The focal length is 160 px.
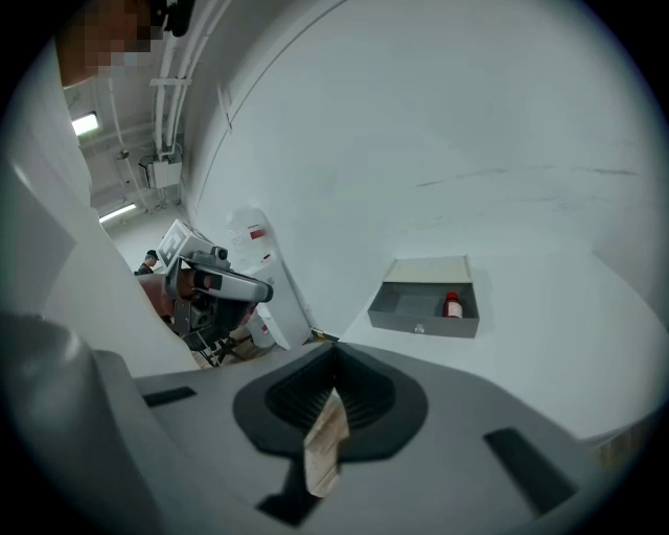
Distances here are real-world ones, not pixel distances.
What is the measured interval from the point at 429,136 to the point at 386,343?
626mm

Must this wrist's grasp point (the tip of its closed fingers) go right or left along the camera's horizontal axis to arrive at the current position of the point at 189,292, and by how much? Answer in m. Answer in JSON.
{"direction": "left", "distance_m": 0.188}

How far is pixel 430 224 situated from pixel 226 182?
1.603 m

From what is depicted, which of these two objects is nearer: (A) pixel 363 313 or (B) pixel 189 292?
(B) pixel 189 292

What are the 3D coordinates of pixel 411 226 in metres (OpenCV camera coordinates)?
(0.290, -0.147, 0.562)

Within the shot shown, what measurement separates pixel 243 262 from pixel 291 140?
0.839 meters

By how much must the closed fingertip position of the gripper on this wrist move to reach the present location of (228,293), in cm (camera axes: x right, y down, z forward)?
(-11.8, -1.9, 5.7)

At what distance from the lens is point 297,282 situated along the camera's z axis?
1.154m

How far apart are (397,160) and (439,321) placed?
1.749 ft

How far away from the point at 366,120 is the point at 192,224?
3.796 m

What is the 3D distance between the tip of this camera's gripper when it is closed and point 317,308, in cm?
109.8

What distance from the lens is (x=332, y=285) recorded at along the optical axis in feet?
3.116

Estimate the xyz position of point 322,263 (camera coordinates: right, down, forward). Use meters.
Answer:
(-0.076, -0.004, 0.919)

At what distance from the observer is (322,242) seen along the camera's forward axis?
0.850 metres

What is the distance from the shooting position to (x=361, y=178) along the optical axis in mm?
587

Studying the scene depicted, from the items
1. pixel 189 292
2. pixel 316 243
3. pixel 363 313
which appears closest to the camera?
pixel 189 292

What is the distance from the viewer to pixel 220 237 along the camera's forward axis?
1786 millimetres

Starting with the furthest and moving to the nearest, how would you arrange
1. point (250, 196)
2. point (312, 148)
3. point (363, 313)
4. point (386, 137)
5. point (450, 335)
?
1. point (250, 196)
2. point (312, 148)
3. point (386, 137)
4. point (363, 313)
5. point (450, 335)

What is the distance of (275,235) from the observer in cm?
106.6

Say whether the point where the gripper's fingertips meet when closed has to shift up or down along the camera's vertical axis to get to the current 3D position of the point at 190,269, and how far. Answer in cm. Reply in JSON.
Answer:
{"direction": "up", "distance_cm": 4.7}

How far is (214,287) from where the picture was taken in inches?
6.44

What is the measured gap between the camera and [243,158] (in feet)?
3.036

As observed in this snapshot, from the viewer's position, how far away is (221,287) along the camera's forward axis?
16.3cm

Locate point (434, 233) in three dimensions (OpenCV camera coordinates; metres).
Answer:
(0.366, -0.115, 0.525)

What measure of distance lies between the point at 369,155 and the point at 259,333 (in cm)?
152.5

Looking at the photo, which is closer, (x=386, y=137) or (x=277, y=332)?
(x=386, y=137)
